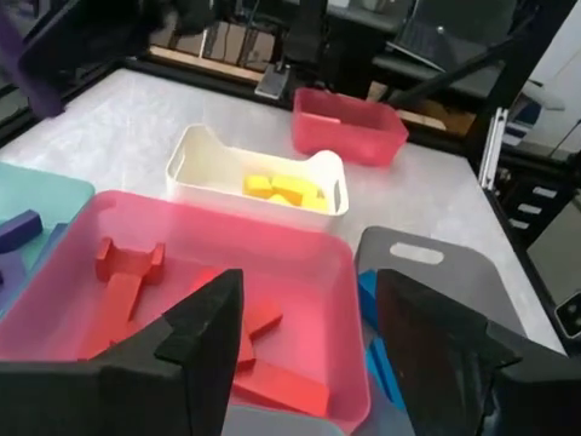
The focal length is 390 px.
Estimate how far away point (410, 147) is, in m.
0.783
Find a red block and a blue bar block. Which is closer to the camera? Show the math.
Red block: pixel (268, 383), depth ~ 31.5 cm
Blue bar block: pixel (367, 279), depth ~ 41.6 cm
Depths: 31.5 < 41.6
Answer: red block
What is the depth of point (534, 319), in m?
0.463
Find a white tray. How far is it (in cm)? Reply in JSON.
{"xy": [208, 167], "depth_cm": 53.0}
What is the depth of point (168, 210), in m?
0.390
